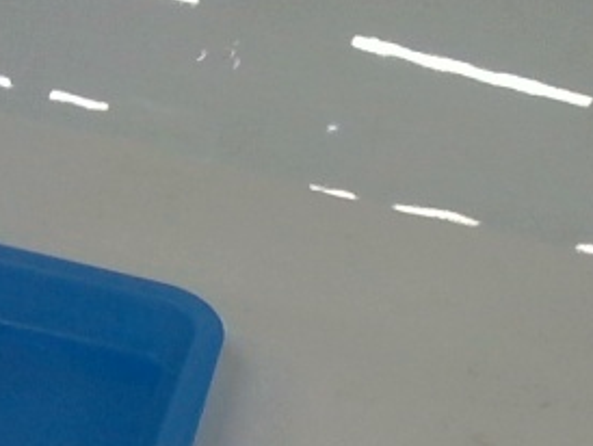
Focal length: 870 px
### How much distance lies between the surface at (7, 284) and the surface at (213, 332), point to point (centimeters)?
The surface at (7, 284) and the surface at (213, 332) are 10.0 centimeters apart.

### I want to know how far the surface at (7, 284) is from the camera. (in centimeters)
The distance between the lens and the surface at (7, 284) is 43.3 centimeters.

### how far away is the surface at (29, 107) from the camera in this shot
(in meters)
In this image, the depth of the surface at (29, 107) is roughly 0.657 meters.

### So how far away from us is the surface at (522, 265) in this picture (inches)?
Relative to the camera, the surface at (522, 265) sits at a depth of 24.4 inches.

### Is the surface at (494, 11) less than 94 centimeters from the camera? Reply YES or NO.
YES

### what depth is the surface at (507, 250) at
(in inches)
The distance from the camera to the surface at (507, 250) is 25.1 inches.

